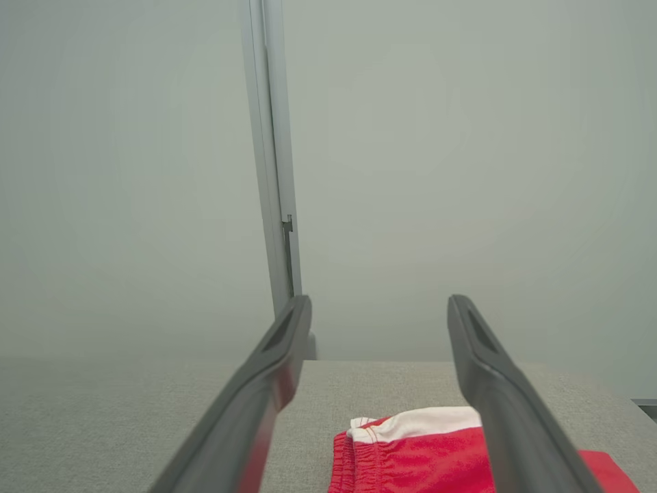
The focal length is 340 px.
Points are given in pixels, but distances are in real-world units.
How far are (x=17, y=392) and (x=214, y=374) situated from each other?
0.221 metres

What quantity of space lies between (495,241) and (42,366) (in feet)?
2.487

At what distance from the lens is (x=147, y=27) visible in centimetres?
64.7

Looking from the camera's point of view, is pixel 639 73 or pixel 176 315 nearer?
pixel 639 73

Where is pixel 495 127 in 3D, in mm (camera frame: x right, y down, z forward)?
(303, -219, 597)

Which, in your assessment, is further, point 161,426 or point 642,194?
point 642,194

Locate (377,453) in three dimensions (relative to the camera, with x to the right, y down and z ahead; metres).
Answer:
(0.032, 0.140, 0.216)

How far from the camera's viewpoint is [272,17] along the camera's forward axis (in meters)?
0.616

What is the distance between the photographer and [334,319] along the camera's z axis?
75.7 cm

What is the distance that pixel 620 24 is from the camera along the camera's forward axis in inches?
20.49

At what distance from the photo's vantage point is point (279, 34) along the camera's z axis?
62.0 cm

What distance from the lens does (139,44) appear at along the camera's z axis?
25.81 inches

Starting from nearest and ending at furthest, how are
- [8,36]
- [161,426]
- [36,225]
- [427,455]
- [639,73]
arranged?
[427,455] < [161,426] < [639,73] < [8,36] < [36,225]

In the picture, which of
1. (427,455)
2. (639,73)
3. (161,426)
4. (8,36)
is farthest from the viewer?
(8,36)

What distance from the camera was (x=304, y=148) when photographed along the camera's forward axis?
66.5cm

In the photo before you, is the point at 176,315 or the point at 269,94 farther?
the point at 176,315

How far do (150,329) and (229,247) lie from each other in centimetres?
29.4

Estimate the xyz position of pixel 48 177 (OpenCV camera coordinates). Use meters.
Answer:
(-0.562, -0.139, 0.752)

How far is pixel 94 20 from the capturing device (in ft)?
2.151

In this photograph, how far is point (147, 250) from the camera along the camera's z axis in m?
0.769

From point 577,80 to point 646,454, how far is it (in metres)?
0.588

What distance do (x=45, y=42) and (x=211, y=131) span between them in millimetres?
332

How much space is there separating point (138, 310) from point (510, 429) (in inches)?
35.25
